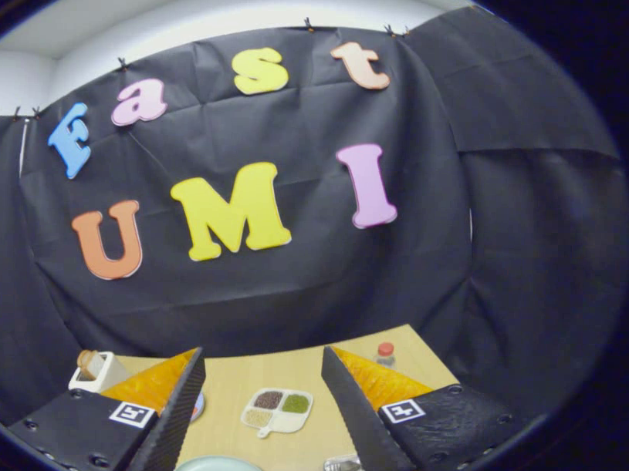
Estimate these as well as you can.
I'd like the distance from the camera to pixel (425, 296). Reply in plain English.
Pixel (425, 296) sits about 895 millimetres away.

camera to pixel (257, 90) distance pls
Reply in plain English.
Pixel (257, 90) sits about 690 millimetres away.

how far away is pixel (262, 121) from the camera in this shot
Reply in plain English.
It's 706 millimetres away.

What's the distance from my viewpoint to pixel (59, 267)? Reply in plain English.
Pixel (59, 267) sits about 588 millimetres away.

